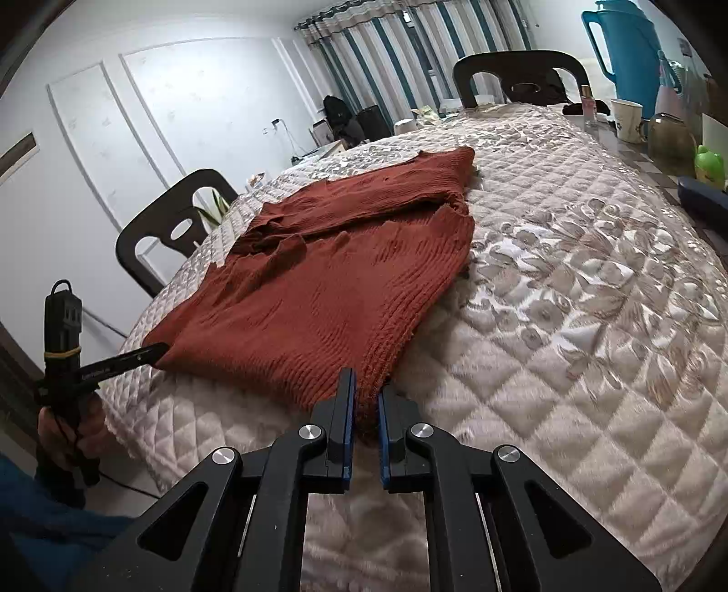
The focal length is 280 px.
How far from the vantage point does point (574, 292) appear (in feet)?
0.458

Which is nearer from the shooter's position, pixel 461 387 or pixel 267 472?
pixel 267 472

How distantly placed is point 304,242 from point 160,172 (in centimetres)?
179.5

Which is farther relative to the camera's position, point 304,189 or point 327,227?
point 304,189

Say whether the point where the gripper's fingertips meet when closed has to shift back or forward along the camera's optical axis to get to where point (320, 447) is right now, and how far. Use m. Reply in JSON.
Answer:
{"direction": "back", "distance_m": 0.055}

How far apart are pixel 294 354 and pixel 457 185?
0.227 meters

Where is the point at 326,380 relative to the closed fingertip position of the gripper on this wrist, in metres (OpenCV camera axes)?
(-0.019, 0.002, 0.008)

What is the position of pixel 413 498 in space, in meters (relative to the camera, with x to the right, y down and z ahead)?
(0.023, 0.088, 0.104)

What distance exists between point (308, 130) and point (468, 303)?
11.463 feet

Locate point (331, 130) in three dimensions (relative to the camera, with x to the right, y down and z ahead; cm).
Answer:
(-40.9, -237.8, 326.5)

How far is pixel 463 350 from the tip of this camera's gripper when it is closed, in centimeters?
6.1

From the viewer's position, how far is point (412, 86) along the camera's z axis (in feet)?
10.130

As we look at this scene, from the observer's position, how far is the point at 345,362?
14.0 cm

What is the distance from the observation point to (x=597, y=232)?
15.9 cm

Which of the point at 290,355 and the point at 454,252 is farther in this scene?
the point at 454,252

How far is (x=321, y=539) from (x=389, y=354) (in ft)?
0.337

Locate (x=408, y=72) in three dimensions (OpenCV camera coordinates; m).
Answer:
(0.662, -3.320, 2.930)

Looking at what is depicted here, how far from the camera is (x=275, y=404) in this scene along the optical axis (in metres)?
0.174

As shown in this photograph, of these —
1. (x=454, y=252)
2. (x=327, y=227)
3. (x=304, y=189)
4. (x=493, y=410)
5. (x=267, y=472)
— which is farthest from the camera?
(x=304, y=189)

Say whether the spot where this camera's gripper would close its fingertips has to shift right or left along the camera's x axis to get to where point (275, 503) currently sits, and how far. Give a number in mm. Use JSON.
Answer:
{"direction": "left", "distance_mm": 21}

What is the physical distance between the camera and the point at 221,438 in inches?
6.61

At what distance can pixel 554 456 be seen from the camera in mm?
89

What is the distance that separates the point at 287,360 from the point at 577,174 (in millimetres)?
349

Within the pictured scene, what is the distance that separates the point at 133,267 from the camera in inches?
19.15

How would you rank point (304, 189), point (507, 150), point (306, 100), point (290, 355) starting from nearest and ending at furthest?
point (290, 355)
point (507, 150)
point (304, 189)
point (306, 100)

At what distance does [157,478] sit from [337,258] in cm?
25.5

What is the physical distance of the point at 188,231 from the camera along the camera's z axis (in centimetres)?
63.0
